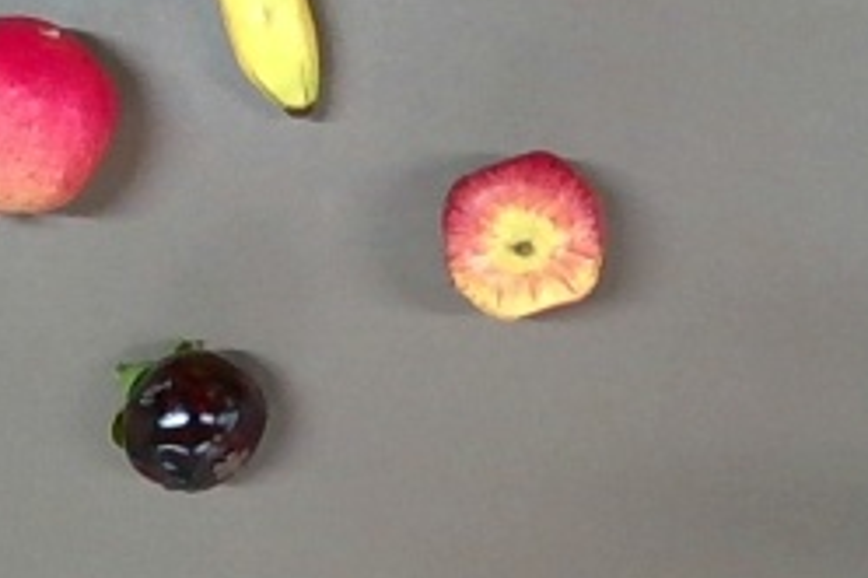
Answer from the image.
Question: Putting the pinkish-red round fruit near [19, 106] and the small dark round fruit near [190, 425] in a lunchbox without changing their sideways order in the image, on which side does the pinkish-red round fruit near [19, 106] end up: left or right?
Answer: Left.

Question: To get the small dark round fruit near [190, 425] out of the picture by the longest sideways route, do I slide it left or right?
Answer: Right.

Question: In pixel coordinates where y counts downward from the top row, which of the pinkish-red round fruit near [19, 106] or the small dark round fruit near [190, 425] has the larger y value?
Answer: The small dark round fruit.

